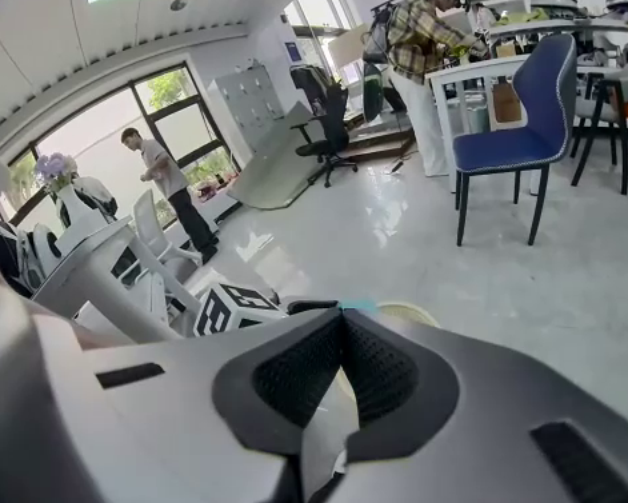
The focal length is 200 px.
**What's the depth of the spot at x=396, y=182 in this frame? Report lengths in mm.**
1588 mm

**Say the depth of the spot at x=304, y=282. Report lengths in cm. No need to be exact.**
124 cm

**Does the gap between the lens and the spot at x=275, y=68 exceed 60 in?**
yes

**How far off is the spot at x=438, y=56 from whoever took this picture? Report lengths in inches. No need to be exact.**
30 in

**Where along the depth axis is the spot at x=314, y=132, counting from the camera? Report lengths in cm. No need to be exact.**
279 cm

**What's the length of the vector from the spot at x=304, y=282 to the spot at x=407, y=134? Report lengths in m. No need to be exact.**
2.16 m

